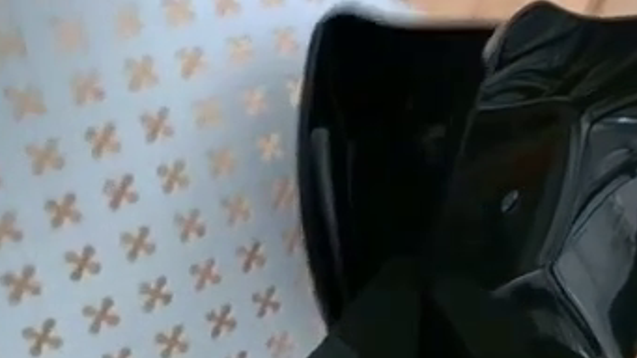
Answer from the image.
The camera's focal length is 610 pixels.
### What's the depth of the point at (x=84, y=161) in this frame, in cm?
12.3 centimeters.

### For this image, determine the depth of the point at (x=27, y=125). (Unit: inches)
4.7 inches.

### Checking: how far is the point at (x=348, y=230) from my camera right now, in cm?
11.8 centimeters.

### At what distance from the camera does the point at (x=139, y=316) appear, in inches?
5.0 inches.

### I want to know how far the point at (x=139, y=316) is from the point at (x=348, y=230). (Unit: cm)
4.8 centimeters.

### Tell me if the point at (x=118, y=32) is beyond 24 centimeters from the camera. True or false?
False.

